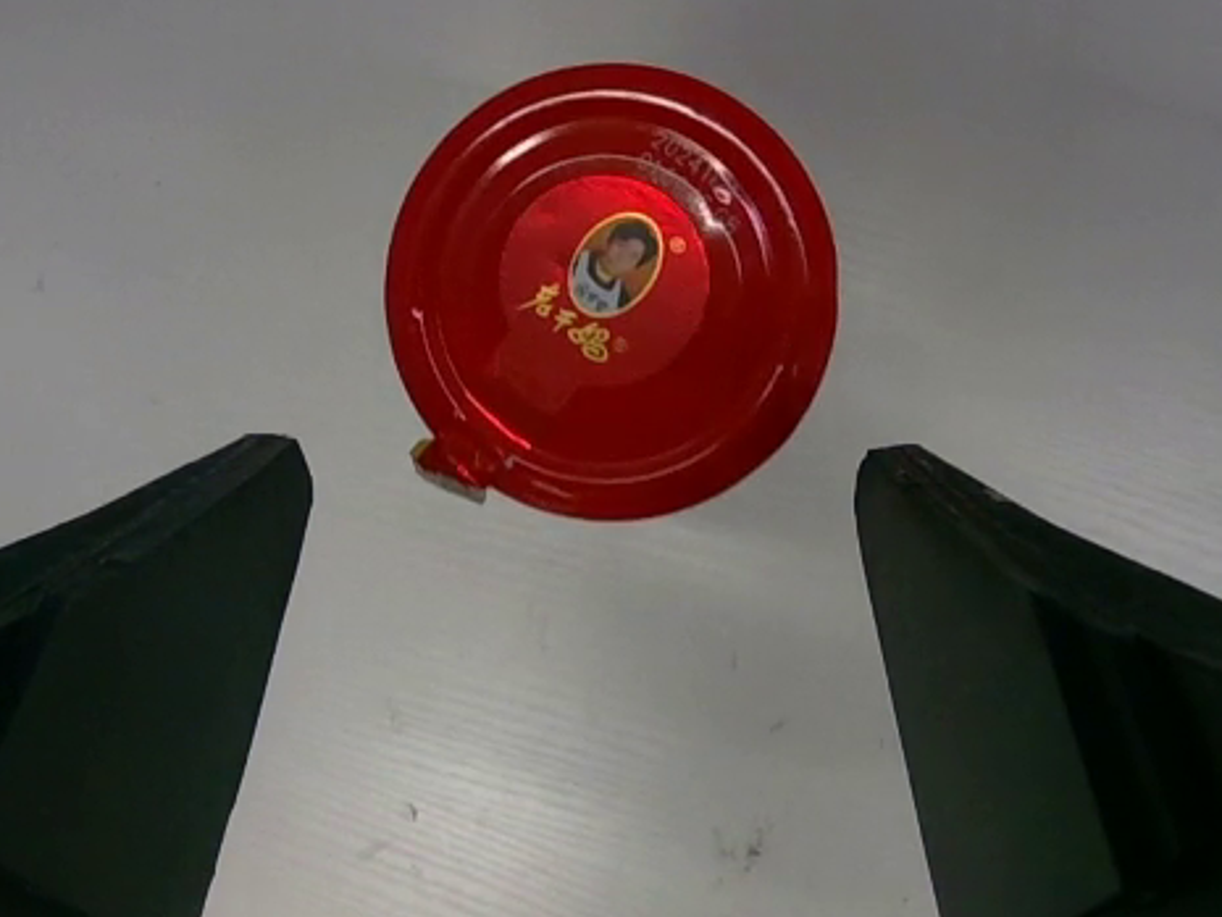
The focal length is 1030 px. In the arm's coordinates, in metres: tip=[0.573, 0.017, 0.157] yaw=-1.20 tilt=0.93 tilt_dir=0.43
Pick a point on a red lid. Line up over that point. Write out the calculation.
Red lid: at (611, 274)
Where the gripper would land: (577, 461)
Offset right in the picture ≈ 0.005 m
Offset up in the picture ≈ 0.027 m
Picture right, in the arm's axes = (cos(yaw), sin(yaw)) = (cos(-1.20), sin(-1.20)) = (0.362, -0.932)
Picture up, in the arm's axes = (-sin(yaw), cos(yaw)) = (0.932, 0.362)
Move = offset right * picture right + offset up * picture up = 0.005 * (0.362, -0.932) + 0.027 * (0.932, 0.362) = (0.027, 0.005) m
Target = tip + move = (0.573, 0.017) + (0.027, 0.005) = (0.600, 0.022) m
Distance to move = sqrt(0.027^2 + 0.005^2) = 0.027 m
Lined up already (within 0.02 m)? 0.027 >= 0.02, so no
